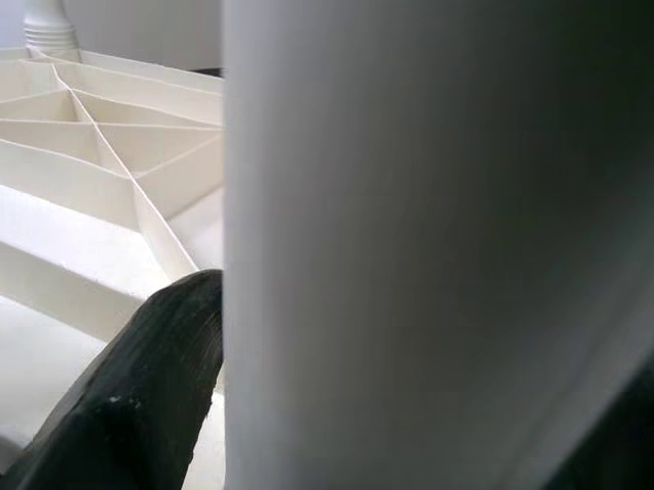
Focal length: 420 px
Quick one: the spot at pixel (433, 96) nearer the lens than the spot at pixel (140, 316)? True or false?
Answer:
true
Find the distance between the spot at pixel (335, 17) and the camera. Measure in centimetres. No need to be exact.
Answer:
8
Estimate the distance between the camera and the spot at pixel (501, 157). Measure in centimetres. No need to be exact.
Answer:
4
